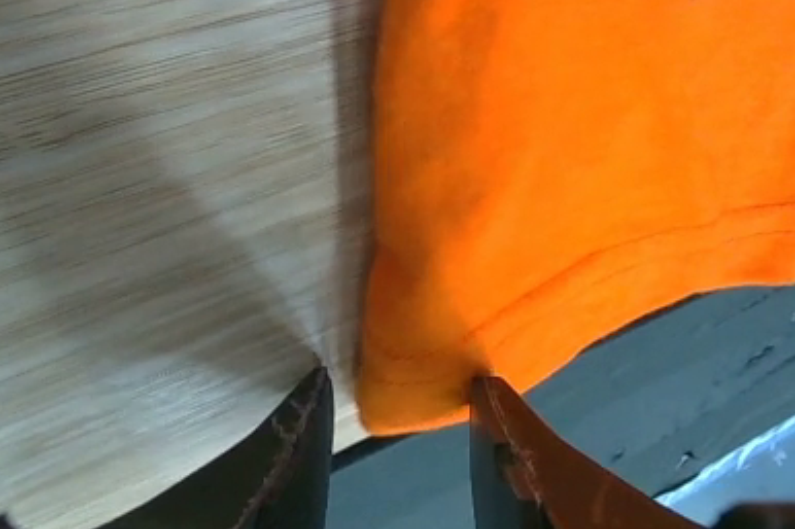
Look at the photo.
Q: Measure how far the orange cloth at [701, 29] is from the gripper's fingertips. In metres, please.
A: 0.081 m
